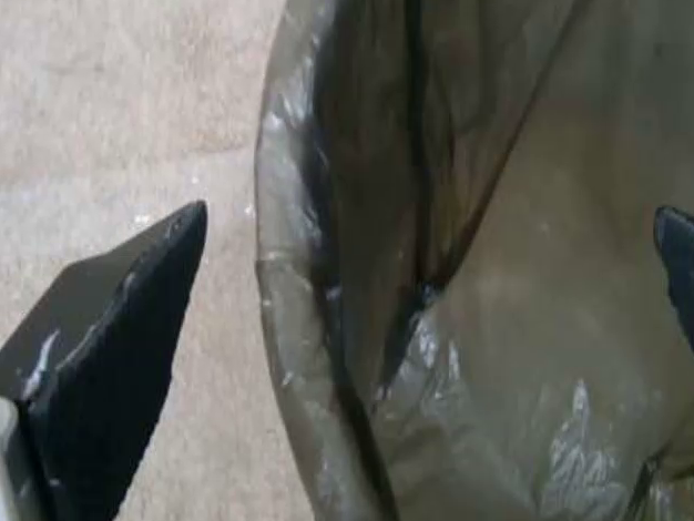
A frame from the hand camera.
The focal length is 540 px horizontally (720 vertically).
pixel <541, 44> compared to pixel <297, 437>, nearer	Pixel <297, 437>.
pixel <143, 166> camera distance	38.6 cm.
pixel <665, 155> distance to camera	24.7 cm.
